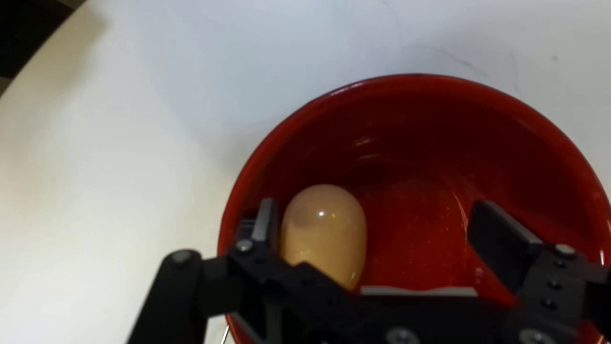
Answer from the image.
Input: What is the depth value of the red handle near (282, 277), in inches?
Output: I can't answer that: there isn't a red handle in the photo.
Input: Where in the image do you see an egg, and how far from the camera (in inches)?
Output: (327, 224), 7 inches
